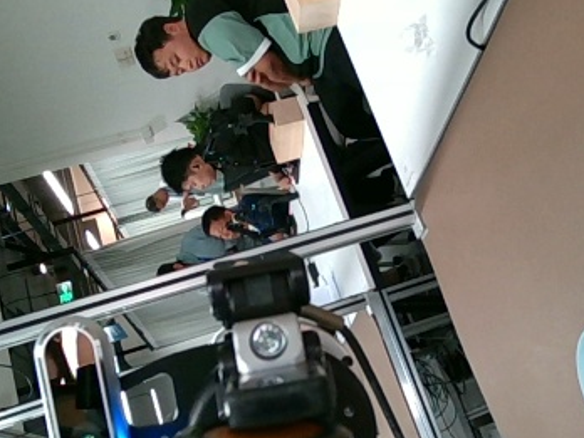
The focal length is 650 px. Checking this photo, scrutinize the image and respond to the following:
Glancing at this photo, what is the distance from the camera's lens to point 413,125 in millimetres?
1227

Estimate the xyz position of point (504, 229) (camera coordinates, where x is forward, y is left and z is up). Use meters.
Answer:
(0.966, -0.322, -0.015)

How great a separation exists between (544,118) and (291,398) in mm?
726

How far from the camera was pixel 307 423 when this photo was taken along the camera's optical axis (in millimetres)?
146

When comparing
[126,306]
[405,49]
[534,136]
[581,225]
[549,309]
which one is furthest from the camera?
[126,306]

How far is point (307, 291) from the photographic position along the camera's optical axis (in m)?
0.174

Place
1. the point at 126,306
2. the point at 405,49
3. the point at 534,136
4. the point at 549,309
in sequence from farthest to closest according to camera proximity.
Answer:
the point at 126,306 → the point at 405,49 → the point at 549,309 → the point at 534,136

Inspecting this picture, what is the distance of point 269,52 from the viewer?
2.539 metres

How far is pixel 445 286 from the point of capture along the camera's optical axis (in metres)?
1.284

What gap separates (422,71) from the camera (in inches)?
44.02

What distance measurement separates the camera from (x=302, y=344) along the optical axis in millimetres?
158

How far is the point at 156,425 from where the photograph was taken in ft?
0.937

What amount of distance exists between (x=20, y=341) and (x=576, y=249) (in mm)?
995

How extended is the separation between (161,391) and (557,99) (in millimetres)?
621

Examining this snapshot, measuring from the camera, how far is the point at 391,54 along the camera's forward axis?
124.3cm

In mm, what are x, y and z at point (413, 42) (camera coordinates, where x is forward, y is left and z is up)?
(1127, -211, 302)

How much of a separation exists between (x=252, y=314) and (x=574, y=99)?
2.167ft

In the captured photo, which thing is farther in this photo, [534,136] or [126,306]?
[126,306]

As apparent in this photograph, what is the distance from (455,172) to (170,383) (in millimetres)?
873

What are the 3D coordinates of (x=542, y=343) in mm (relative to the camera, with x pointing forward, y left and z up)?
(933, -375, -185)

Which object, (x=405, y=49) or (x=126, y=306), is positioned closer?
(x=405, y=49)

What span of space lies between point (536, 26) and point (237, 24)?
189.7cm
